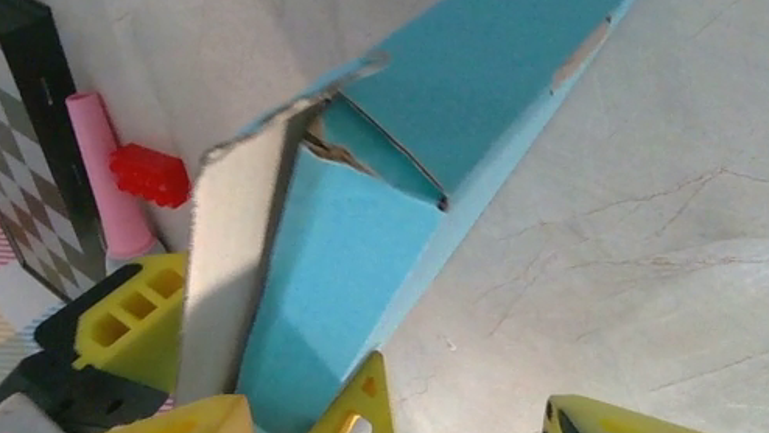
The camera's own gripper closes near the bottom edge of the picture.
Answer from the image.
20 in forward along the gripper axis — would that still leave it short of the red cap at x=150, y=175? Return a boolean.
false
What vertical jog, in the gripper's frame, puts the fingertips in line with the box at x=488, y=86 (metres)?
0.037 up
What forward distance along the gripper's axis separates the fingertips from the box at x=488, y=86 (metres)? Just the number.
0.056
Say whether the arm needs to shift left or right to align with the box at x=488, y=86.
right
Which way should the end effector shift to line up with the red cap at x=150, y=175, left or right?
left
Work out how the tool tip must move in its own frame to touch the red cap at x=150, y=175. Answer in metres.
0.167 left; 0.101 down; 0.318 forward
